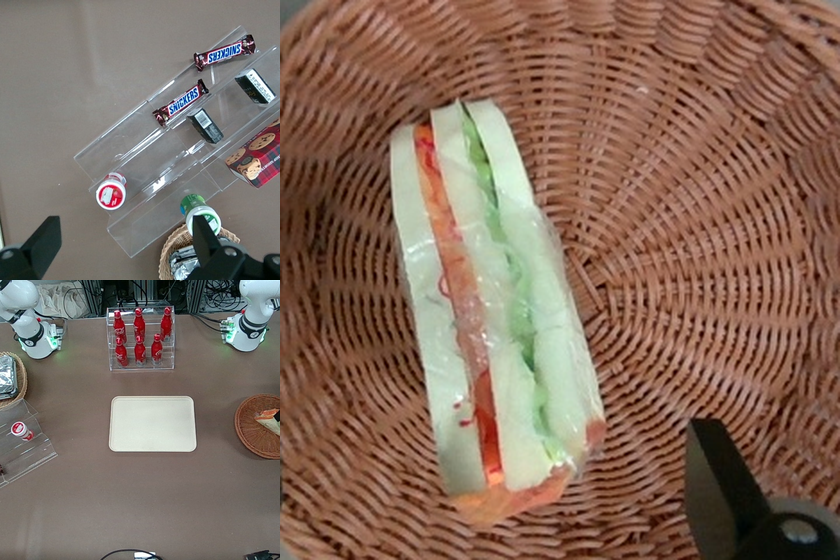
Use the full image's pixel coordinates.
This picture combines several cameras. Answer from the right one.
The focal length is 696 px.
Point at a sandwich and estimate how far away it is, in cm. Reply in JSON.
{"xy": [490, 326], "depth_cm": 21.1}
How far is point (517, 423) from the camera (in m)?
0.194
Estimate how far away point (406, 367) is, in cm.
31.1
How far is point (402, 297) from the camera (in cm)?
30.5
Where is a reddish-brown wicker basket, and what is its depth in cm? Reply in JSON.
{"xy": [767, 235], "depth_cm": 28.7}
